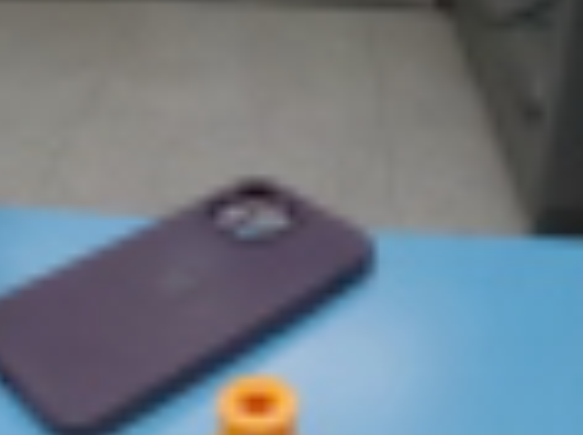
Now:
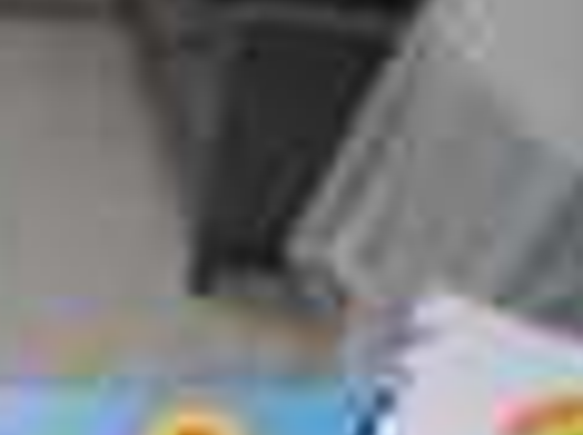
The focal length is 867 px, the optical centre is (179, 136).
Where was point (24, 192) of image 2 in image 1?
[355, 171]
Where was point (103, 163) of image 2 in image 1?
[433, 144]
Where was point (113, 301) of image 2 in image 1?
hidden
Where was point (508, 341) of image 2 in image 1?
out of view
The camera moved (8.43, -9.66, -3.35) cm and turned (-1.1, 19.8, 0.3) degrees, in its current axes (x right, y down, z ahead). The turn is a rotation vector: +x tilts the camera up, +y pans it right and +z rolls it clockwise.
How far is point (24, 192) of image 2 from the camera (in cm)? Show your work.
In image 1: (355, 171)
Lens distortion: small
Corrected for the turn = (355, 171) rotated by (1.1, -19.8, -0.3) degrees = (52, 154)
Disparity in y = 154 − 192 = -38 px
Pixels from centre = 154 − 136 = 18 px
Depth = (focal length × move down − pixels from centre × move ahead) / disparity = (867 × (-9.66) − 18 × (-3.35)) / (-38) = (-8375.22 − (-60.3)) / (-38) = -8314.92 / (-38) = 218.8 cm
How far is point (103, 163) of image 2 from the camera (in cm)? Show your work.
In image 1: (433, 144)
Lens distortion: too large to triangulate
Depth ≈ 234.6 cm
